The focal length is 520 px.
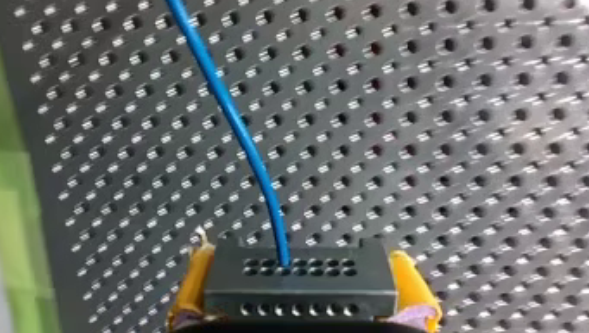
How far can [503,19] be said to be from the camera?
0.28m

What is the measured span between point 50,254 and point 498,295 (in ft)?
1.02

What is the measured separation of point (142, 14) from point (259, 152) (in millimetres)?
106

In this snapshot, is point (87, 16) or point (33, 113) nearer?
point (87, 16)

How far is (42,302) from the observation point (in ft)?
1.28

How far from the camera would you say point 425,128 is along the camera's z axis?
0.31 m

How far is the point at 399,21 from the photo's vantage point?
0.956ft

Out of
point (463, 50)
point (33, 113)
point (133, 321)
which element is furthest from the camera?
point (133, 321)

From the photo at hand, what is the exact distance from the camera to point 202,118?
32.5 cm

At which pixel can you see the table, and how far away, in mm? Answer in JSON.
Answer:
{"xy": [484, 144], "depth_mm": 307}

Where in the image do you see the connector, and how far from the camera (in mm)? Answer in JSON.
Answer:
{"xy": [301, 297], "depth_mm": 106}

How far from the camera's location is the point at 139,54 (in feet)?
1.06

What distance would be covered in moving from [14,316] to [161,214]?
0.521 ft

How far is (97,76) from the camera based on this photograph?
33.0cm

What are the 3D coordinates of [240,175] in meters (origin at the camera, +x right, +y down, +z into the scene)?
(-0.034, 0.006, 0.333)

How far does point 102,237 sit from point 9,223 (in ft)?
0.23

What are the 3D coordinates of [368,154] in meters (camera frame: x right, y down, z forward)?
(0.045, -0.007, 0.317)

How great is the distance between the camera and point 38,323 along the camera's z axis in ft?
1.30

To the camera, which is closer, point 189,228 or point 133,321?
point 189,228
